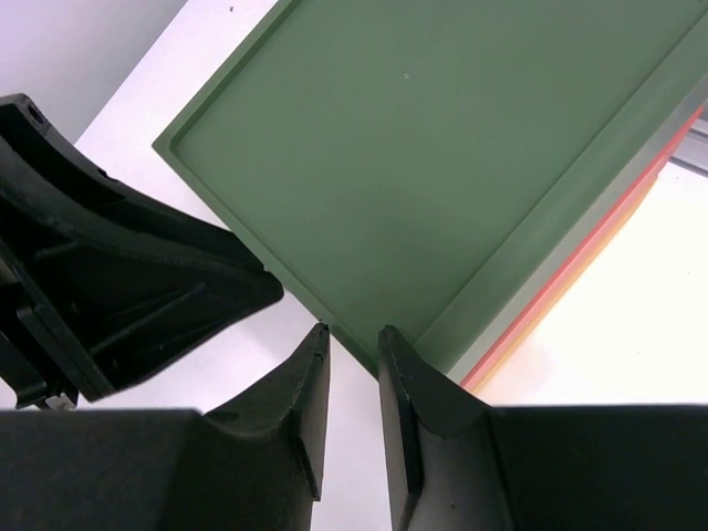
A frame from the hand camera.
From the viewpoint of this photo, pixel 139,97 is 58.7 cm away.
Pixel 469,47 has a depth from the camera of 17.6 cm.
The depth of pixel 233,28 is 56.7 cm.
The camera is separated from pixel 155,280 by 16.5 cm.
Pixel 356,495 lies at roughly 35.2 cm from the camera.
The distance between the lens and pixel 284,239 is 18.1 cm.
Between pixel 363,312 and pixel 139,97, the distance is 58.1 cm.
